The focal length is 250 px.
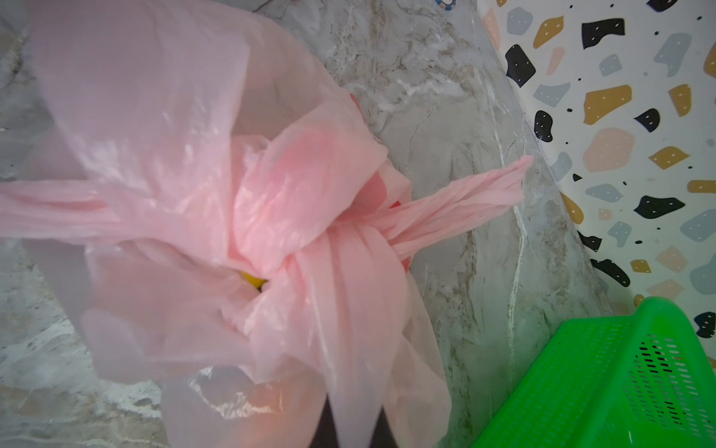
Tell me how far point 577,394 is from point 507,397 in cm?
7.8

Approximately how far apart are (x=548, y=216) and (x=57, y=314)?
53.5 cm

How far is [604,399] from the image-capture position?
206 millimetres

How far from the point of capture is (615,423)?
34.6cm

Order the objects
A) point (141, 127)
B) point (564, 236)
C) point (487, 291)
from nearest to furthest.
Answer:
point (141, 127), point (487, 291), point (564, 236)

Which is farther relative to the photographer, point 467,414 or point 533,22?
point 533,22

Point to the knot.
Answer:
[310, 240]

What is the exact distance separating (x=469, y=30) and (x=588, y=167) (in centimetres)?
26.7

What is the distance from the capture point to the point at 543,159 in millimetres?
410

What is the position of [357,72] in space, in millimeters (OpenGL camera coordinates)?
(6, 160, -287)

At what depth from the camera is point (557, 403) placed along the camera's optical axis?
0.238m

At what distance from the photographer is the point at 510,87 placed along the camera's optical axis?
38.7cm

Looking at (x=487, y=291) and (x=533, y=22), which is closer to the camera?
(x=487, y=291)

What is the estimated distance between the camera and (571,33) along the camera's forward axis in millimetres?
342

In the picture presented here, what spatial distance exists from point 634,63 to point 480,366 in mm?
392

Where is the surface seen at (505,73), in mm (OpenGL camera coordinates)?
(259, 235, -422)

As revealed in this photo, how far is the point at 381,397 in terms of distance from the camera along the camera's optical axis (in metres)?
0.066

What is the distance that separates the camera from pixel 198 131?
0.061m
